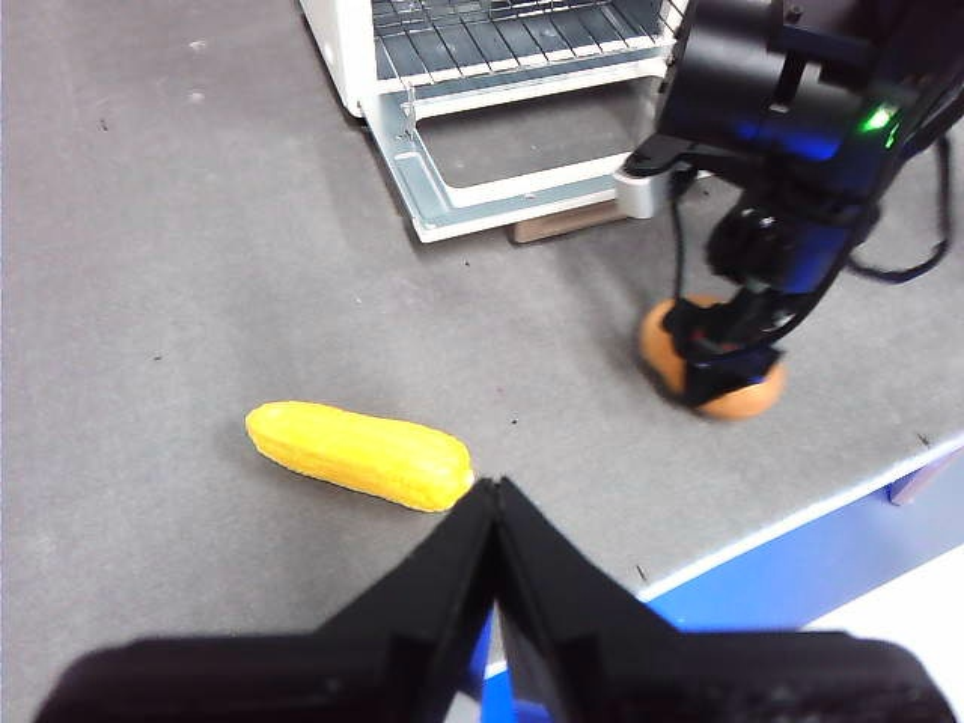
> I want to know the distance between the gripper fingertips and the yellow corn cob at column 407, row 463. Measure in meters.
0.249
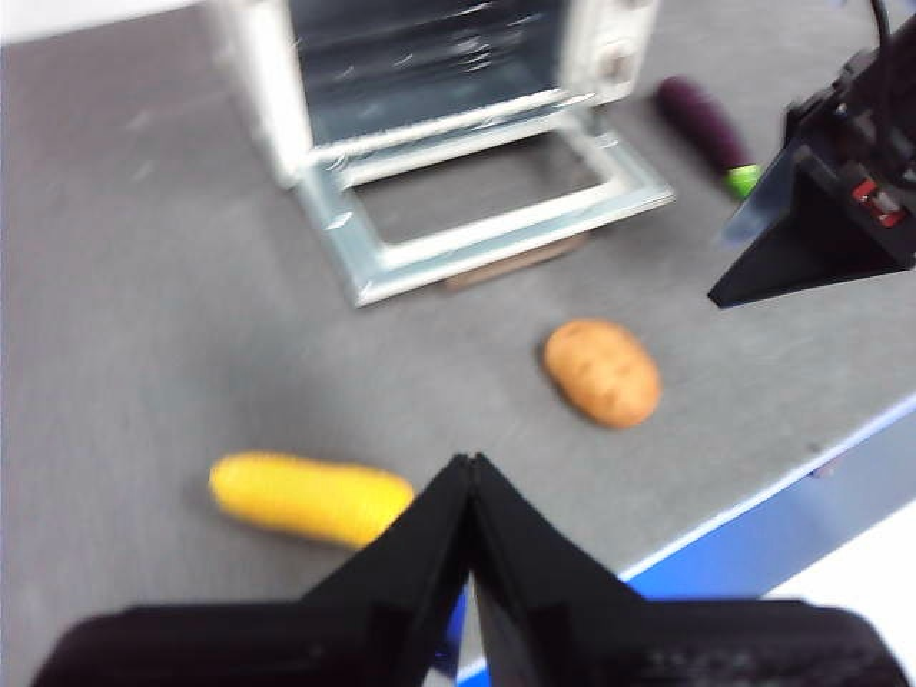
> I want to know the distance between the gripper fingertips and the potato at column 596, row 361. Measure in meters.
0.361
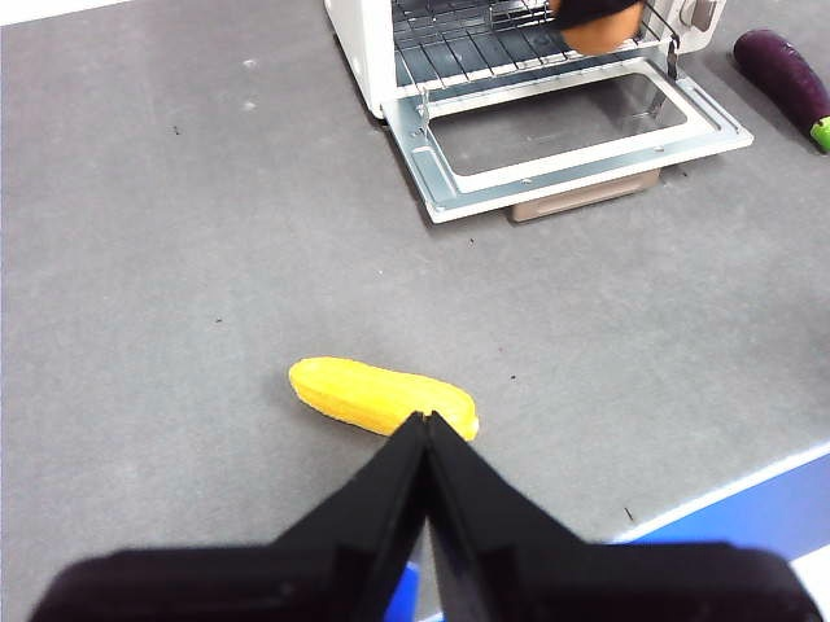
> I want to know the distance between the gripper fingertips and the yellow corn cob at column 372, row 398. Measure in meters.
0.259
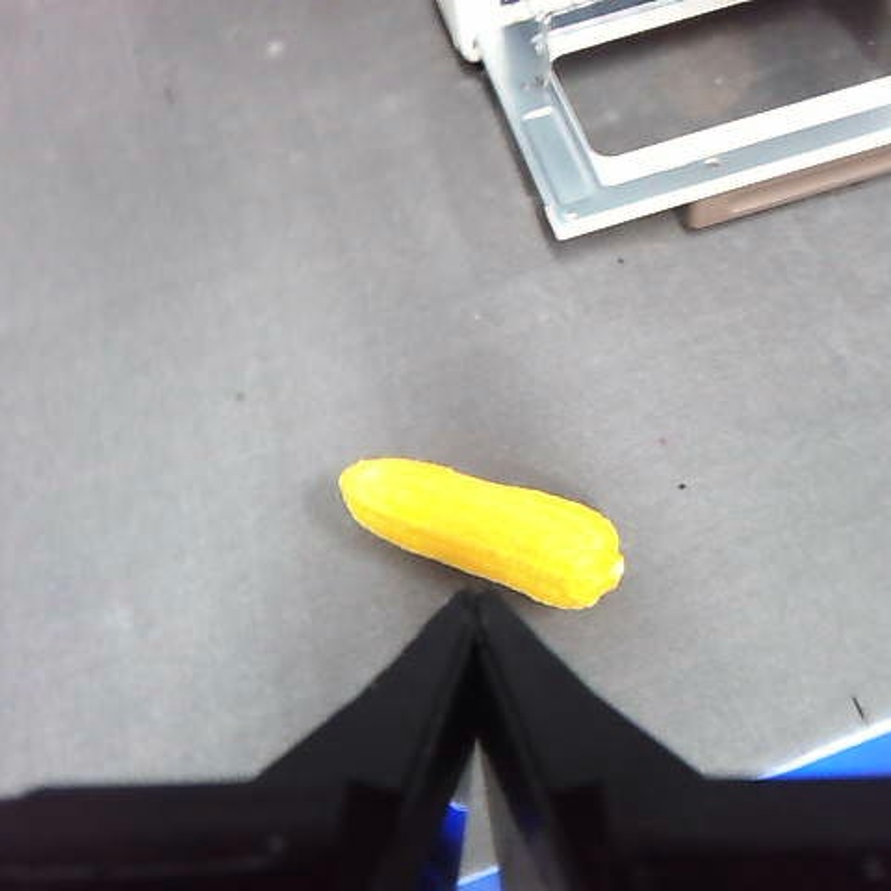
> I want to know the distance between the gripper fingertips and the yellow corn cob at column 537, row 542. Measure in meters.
0.224
